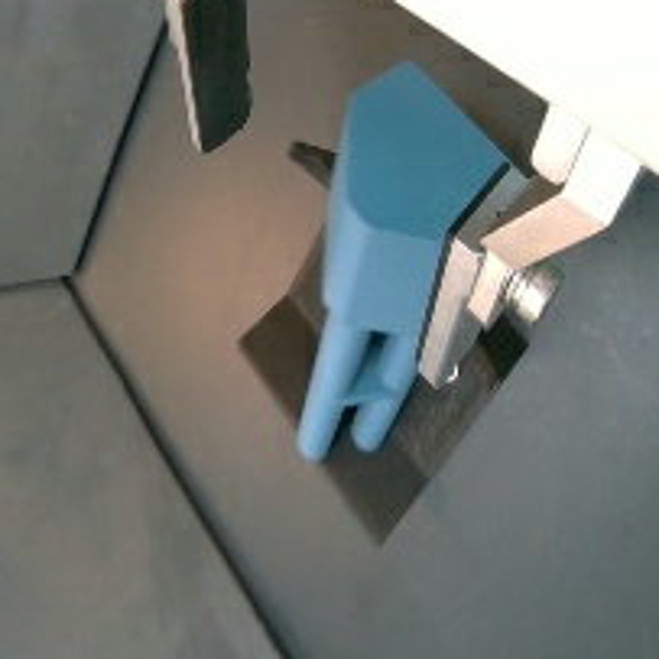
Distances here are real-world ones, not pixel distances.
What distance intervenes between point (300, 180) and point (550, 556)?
0.21 meters

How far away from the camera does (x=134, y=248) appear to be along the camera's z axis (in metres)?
0.39

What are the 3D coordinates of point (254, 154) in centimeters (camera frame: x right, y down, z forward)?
(-4.9, -8.6, 32.9)

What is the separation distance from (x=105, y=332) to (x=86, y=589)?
15.2cm

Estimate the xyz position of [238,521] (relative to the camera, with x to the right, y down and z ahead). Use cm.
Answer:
(-6.6, 10.4, 36.4)

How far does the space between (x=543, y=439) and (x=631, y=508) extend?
0.142ft

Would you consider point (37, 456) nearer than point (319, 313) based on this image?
No

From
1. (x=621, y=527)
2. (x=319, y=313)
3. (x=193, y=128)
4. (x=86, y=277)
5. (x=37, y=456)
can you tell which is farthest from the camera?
(x=86, y=277)

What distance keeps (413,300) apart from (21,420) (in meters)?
0.35

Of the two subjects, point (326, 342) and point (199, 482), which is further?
point (199, 482)

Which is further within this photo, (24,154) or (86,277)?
(86,277)

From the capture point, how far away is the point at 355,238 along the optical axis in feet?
0.52

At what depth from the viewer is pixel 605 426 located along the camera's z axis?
0.25 m

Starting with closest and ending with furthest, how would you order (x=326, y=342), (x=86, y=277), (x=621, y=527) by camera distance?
(x=326, y=342) → (x=621, y=527) → (x=86, y=277)

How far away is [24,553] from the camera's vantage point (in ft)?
1.15

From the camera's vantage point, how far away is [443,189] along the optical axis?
0.16 meters

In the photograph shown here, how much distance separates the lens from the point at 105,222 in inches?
15.81

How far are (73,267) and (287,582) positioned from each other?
26.4cm

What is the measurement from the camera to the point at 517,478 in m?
0.27

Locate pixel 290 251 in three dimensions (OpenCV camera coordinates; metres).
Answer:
(-0.025, -0.037, 0.323)

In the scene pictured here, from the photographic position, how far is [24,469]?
37.1cm

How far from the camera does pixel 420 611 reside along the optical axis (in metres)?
0.30

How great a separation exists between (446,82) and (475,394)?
12.4 centimetres
